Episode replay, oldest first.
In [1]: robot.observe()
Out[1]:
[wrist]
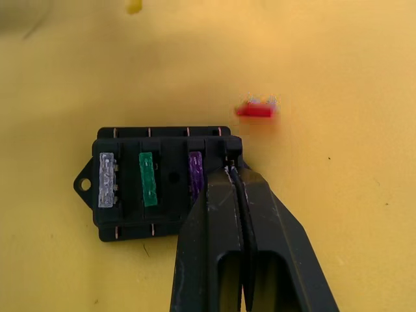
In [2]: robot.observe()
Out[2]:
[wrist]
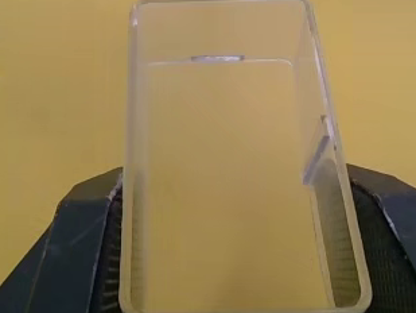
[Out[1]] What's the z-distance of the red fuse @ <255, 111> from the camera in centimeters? 13.4 centimeters
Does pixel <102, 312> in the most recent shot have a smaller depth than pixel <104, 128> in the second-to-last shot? yes
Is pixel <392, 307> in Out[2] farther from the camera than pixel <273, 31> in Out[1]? no
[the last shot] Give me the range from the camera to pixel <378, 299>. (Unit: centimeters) 7.4 centimeters
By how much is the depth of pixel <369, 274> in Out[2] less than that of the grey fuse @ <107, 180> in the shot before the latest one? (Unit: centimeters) 3.4 centimeters
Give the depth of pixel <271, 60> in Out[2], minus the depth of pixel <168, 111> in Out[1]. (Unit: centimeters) -2.3 centimeters
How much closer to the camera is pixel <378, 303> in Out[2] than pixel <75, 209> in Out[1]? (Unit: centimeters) 4.6 centimeters
